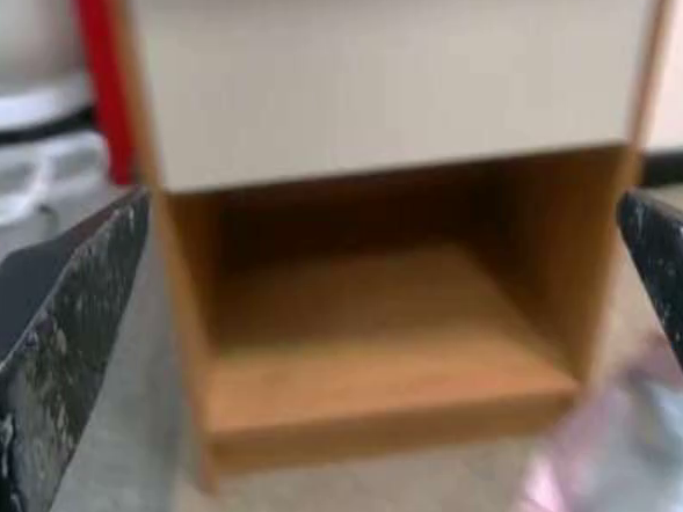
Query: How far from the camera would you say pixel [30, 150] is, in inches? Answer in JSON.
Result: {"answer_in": 40.4}
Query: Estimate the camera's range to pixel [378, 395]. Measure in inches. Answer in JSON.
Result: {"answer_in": 22.7}
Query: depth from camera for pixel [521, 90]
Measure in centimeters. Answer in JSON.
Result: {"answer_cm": 41.0}
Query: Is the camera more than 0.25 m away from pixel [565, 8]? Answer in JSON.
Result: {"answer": true}
